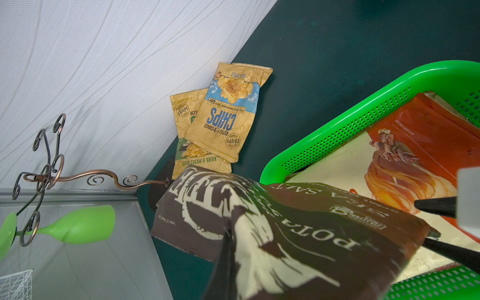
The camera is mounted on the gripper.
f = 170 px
To reach the green basket @ (435, 80), does the tan CHIPS bag @ (219, 129) need to go left or right, judging by the image?
(1) right
(2) left
1

Benchmarked against the tan CHIPS bag @ (219, 129), is the green basket @ (435, 80) farther or closer from the viewer's standpoint?
(1) farther
(2) closer
2

is the tan CHIPS bag @ (219, 129) down or up from the green basket @ (435, 80) in the photo? choose one
(1) up
(2) down
2

